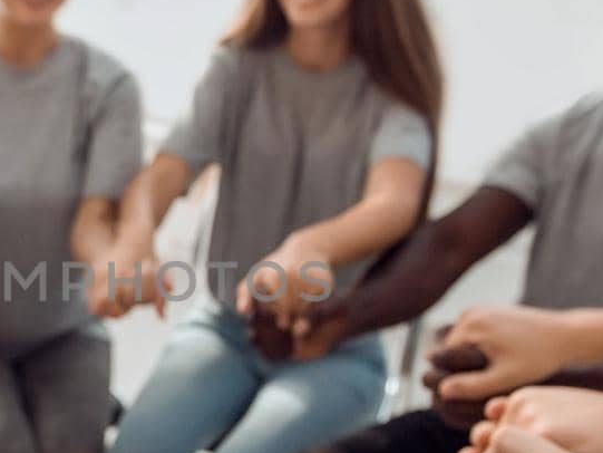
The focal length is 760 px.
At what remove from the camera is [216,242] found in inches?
45.9

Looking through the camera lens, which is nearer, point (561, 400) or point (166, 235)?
point (561, 400)

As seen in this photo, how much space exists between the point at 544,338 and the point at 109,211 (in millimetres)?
579

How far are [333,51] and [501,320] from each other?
48 centimetres

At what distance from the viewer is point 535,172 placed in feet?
3.55

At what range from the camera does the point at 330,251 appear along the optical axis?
38.6 inches

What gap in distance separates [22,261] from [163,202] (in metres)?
0.23

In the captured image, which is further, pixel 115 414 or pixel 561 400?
pixel 115 414

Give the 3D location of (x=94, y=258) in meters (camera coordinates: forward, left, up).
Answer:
(1.00, 0.28, -0.04)

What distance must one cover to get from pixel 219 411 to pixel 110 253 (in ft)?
0.82

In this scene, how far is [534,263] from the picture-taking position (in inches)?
42.9

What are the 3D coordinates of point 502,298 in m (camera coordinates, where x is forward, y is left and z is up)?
(1.46, -0.32, -0.13)

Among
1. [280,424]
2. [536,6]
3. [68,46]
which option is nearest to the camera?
[280,424]

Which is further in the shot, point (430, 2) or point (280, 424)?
point (430, 2)

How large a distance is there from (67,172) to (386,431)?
56cm

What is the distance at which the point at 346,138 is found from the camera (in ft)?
3.69

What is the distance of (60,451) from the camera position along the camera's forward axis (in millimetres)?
911

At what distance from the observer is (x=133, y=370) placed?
1181 mm

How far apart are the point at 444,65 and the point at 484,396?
1.72 ft

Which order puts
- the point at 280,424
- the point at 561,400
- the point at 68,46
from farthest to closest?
the point at 68,46 > the point at 280,424 > the point at 561,400

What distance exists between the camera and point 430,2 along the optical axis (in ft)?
3.91

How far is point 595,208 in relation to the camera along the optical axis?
106 centimetres

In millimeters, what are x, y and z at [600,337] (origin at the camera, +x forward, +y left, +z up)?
(875, -278, -113)
